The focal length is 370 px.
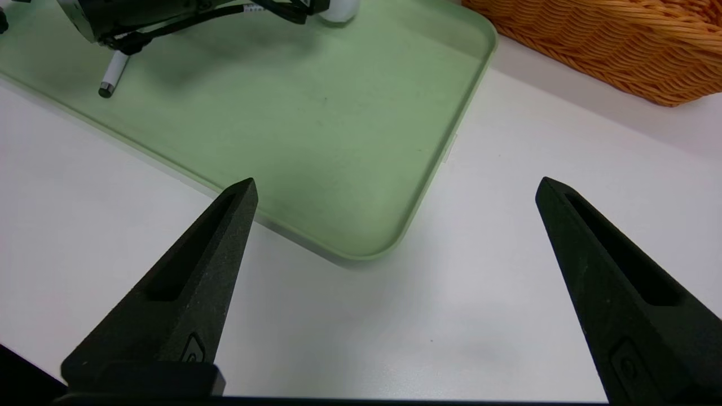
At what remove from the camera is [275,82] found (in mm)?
308

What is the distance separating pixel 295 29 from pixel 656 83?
318 millimetres

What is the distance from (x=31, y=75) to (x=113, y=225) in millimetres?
157

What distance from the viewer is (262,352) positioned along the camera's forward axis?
0.755ft

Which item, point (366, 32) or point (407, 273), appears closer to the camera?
point (407, 273)

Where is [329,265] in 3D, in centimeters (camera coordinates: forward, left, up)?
(25.4, 2.4, -4.1)

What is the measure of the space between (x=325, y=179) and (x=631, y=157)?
259 millimetres

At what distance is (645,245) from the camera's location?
27.6 cm

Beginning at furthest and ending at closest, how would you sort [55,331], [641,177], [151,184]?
1. [641,177]
2. [151,184]
3. [55,331]

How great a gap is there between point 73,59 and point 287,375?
31.0 centimetres

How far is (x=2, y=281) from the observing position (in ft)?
0.77

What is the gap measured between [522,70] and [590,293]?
0.30 meters

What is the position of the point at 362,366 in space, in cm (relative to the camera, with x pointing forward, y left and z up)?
(23.1, 0.1, -10.2)

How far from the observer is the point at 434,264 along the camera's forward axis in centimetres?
26.0

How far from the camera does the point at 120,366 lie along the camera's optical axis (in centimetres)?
5.6

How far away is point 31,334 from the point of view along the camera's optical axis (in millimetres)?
225

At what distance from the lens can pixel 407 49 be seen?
0.33 m

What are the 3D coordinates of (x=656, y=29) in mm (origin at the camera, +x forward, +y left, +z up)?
(256, -207, 125)

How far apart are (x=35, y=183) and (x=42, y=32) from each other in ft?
0.48

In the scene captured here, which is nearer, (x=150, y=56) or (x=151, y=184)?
(x=151, y=184)

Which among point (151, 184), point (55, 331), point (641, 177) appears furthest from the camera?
point (641, 177)

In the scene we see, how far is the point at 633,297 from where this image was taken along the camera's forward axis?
2.82 inches

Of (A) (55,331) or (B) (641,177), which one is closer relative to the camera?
(A) (55,331)
